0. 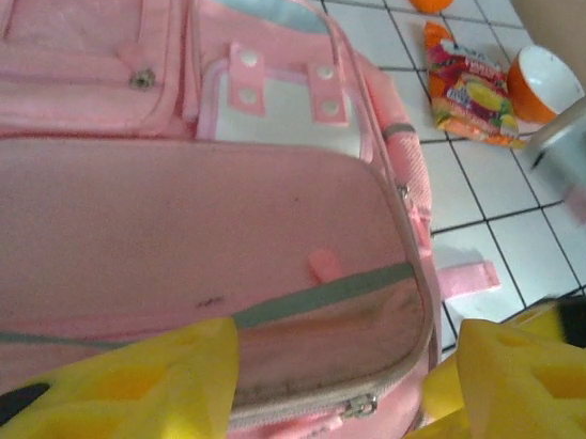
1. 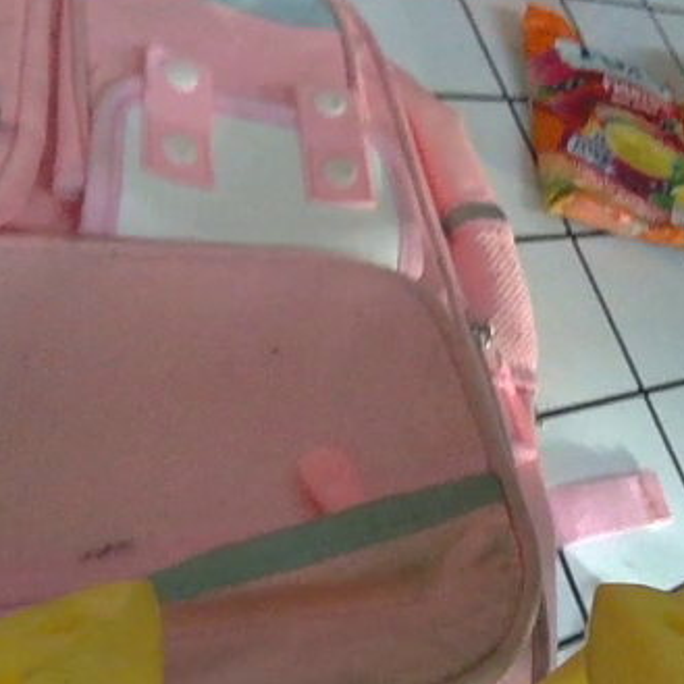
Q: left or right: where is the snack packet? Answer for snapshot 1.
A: right
